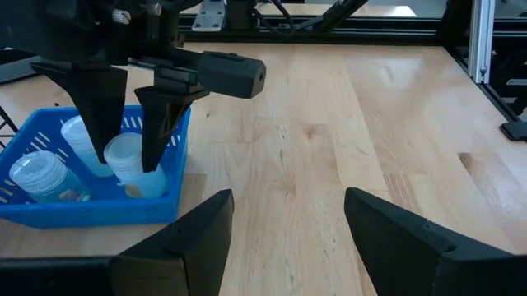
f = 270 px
How far do I shift left or right to line up with the bottle located at (39, 173)?
1) 18.3 cm right
2) 18.3 cm left
2

What's the forward offset of the bottle located at (39, 173) from the fingertips along the tool axis?
1) 15.2 cm
2) 8.6 cm
2

